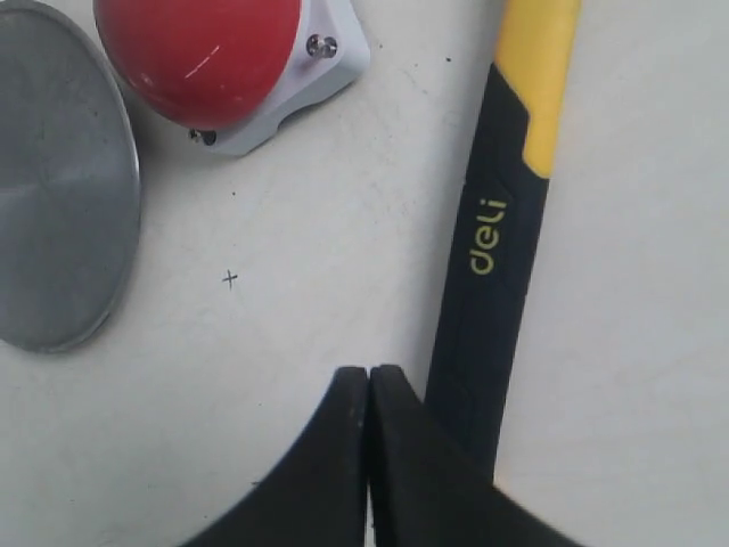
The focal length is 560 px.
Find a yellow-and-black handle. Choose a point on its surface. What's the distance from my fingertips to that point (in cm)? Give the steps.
Where the fingertips would meet: at (370, 410), depth ≈ 12.0 cm
Yellow-and-black handle: at (513, 154), depth ≈ 19.1 cm
Ahead = object depth − fingertip depth = 19.1 − 12.0 = 7.1 cm
Right of the fingertips ≈ 4.9 cm
Down from the fingertips ≈ -6.7 cm
Total distance = √(ahead² + right² + down²) = √(7.1² + 4.9² + (-6.7)²) = 10.9 cm
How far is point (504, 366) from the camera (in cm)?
20.4
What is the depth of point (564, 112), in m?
0.202
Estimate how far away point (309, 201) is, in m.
0.259
